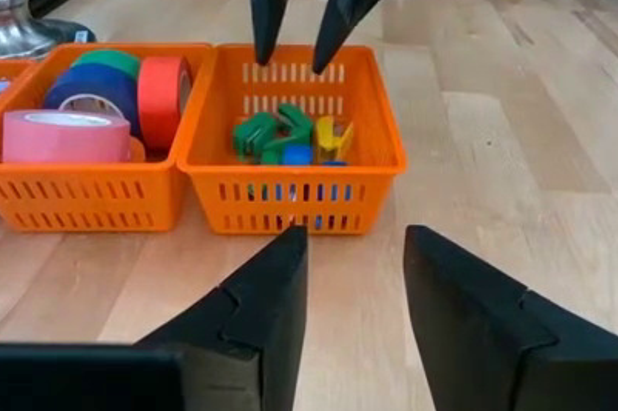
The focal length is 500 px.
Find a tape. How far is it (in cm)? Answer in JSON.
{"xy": [63, 134], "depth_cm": 26.0}
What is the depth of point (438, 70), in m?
0.484
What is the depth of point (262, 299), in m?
0.072
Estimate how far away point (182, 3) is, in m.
0.622
